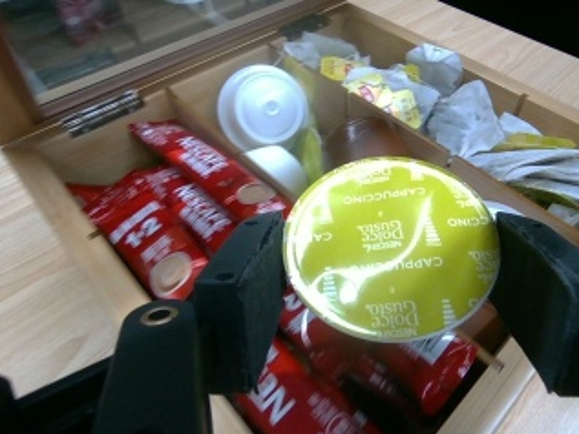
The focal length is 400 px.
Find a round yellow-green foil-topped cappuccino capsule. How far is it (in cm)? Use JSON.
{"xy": [391, 247], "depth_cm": 8.7}
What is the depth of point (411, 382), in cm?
12.7
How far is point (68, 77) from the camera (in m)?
0.18
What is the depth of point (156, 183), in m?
0.18
